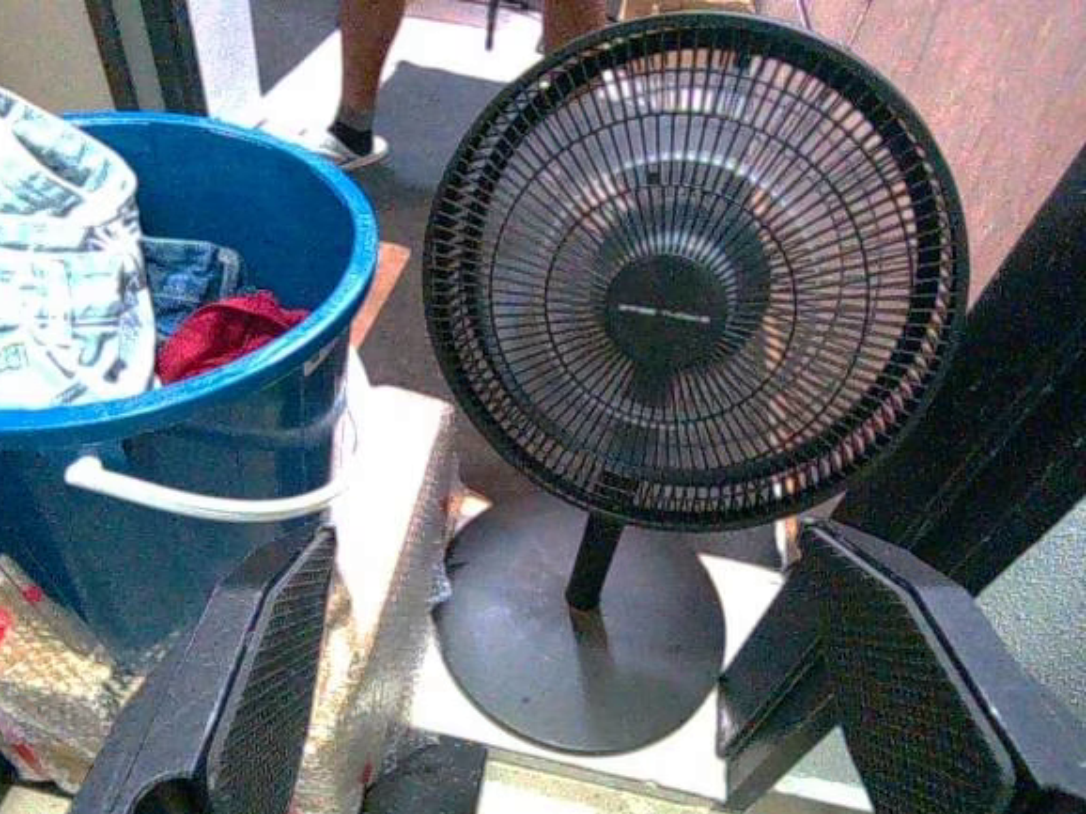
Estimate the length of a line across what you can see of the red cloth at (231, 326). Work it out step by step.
True span ≈ 9.6 cm
Edge pixels: (156, 364), (277, 303)
Span in pixels = √((277 - 156)² + (364 - 303)²) = 136 px
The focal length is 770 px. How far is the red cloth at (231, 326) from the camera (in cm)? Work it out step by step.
Depth = focal length × true span / span in pixels = 770 × 9.6 / 136 = 54.4 cm
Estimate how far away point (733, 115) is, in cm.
44.7
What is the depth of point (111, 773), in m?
0.069
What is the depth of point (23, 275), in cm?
44.2
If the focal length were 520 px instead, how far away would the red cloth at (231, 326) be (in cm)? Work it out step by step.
Depth = focal length × true span / span in pixels = 520 × 9.6 / 136 = 36.7 cm
